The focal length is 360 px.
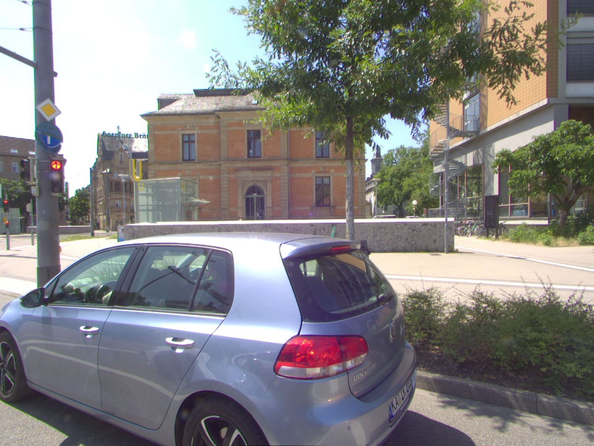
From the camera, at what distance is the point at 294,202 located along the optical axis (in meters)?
33.4

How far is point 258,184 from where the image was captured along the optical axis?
3259 centimetres

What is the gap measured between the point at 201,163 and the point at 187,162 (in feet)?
4.59

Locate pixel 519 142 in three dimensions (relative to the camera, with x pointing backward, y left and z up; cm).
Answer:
(-2467, -1445, 505)

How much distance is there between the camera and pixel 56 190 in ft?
28.8

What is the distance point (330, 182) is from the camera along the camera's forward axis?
33447mm

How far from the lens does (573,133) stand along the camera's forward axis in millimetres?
19495

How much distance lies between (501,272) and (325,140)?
6.73 m

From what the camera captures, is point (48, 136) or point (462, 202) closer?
point (48, 136)

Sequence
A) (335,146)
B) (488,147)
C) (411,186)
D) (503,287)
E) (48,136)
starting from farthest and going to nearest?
(411,186)
(488,147)
(48,136)
(503,287)
(335,146)

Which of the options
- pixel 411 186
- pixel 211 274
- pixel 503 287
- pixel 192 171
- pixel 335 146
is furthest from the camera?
pixel 411 186

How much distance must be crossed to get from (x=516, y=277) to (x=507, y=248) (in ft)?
32.1

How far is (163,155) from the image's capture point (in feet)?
110

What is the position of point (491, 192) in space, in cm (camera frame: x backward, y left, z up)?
(-2792, -1440, 215)

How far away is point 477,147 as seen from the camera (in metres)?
30.1

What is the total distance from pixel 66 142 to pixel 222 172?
77.5 ft

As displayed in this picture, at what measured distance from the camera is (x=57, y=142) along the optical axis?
8.96m

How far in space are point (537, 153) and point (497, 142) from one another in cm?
765

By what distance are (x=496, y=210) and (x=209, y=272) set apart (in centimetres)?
2265

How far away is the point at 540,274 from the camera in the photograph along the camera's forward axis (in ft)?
30.4

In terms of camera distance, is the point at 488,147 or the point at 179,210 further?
the point at 488,147

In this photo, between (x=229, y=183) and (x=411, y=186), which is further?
(x=411, y=186)

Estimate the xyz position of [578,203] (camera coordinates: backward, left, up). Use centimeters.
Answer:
(-2404, -1778, 118)
